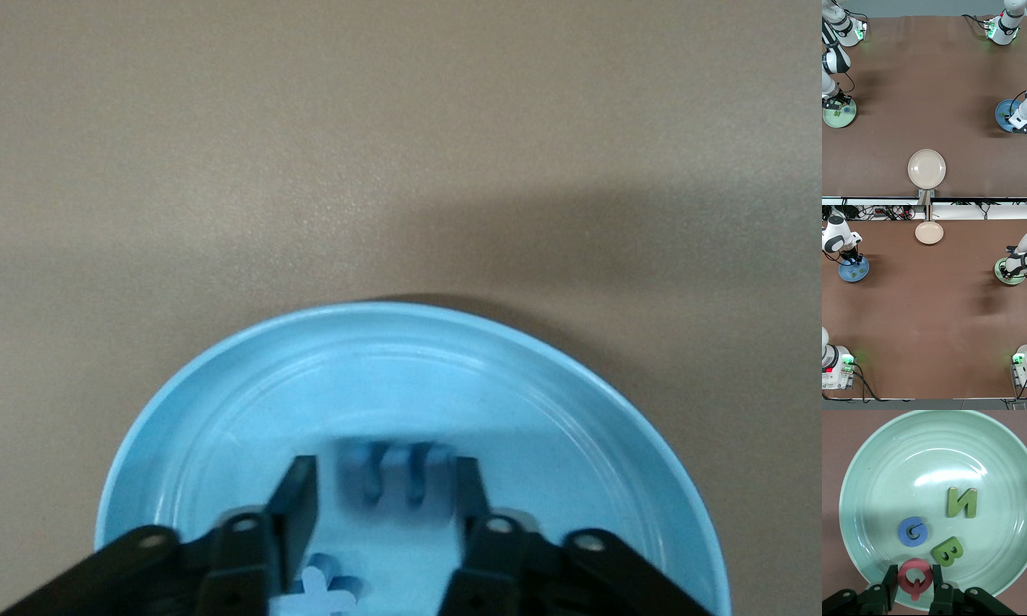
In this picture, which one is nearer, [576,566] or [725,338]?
[576,566]

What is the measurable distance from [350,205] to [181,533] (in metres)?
0.133

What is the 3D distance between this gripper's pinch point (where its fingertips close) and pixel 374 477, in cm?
0.8

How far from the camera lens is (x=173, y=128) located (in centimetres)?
16.6

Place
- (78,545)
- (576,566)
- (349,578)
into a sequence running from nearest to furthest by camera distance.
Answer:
(576,566) < (349,578) < (78,545)

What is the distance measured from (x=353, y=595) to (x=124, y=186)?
0.163 meters

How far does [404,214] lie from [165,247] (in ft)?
0.279

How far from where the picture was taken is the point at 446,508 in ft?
0.551

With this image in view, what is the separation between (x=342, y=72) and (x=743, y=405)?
0.539 ft

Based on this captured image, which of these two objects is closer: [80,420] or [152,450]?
[152,450]

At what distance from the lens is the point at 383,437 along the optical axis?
0.555 feet

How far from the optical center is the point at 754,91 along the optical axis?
0.142 m

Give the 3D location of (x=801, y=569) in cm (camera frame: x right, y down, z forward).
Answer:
(12.6, 8.4, 16.2)

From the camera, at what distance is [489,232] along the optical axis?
158mm

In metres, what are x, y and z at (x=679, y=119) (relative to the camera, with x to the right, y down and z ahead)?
(0.078, -0.057, 0.145)

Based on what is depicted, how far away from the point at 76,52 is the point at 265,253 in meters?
0.092

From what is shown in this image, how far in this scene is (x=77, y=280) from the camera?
18.0 centimetres

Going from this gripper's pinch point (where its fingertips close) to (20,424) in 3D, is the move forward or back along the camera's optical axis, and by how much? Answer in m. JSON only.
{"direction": "forward", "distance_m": 0.029}

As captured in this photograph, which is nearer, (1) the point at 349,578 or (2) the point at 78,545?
(1) the point at 349,578

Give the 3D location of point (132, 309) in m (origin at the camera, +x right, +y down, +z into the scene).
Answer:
(-0.103, -0.001, 0.179)

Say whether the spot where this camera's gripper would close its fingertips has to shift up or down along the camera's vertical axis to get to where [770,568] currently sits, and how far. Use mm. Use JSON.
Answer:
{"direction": "down", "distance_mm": 22}

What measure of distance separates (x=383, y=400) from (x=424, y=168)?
77mm

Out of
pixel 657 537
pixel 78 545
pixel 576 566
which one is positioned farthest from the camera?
pixel 78 545

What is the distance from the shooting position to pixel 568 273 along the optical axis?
15.7cm

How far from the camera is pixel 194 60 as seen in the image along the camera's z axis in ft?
0.529

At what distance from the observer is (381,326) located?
14.9 centimetres

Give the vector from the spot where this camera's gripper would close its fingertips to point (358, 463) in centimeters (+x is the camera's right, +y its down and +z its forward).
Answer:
(-0.9, -1.2, 0.2)
